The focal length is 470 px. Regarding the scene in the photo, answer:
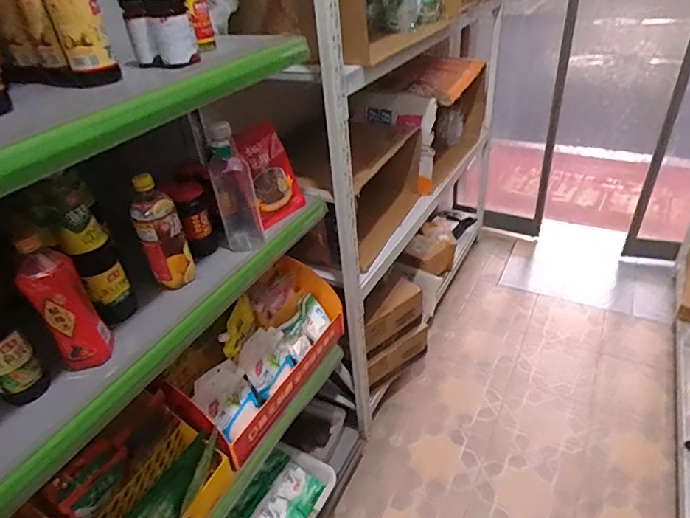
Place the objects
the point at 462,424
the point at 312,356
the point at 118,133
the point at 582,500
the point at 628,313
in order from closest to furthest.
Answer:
the point at 118,133, the point at 312,356, the point at 582,500, the point at 462,424, the point at 628,313

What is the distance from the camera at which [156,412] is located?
0.87m

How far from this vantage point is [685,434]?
4.644 feet

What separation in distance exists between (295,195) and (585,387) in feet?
4.36

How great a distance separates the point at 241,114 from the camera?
2.714 feet

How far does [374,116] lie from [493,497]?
129.0 cm

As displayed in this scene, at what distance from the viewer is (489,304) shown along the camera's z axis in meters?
2.05

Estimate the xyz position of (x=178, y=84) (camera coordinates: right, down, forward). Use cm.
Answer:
(-23.4, -24.5, 65.9)

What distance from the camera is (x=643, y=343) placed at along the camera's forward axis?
182.3 cm

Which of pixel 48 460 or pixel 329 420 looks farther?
pixel 329 420

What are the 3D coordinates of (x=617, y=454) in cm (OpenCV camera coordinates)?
(85.5, 61.4, 146.8)

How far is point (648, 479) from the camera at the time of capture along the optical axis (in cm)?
138.9

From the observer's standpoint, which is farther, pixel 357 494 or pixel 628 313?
pixel 628 313

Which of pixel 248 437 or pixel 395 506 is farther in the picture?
pixel 395 506

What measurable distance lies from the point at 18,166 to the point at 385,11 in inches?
41.93

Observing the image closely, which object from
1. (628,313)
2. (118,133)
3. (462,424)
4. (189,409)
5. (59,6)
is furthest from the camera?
(628,313)

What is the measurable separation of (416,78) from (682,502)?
161.1 cm

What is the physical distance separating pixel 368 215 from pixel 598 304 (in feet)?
3.85

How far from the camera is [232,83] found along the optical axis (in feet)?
2.47

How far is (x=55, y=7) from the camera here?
649mm

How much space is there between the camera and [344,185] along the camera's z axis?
109.9 cm

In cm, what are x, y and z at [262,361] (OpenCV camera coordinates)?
(-19.2, 23.9, 109.4)

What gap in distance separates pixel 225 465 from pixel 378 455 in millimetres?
718
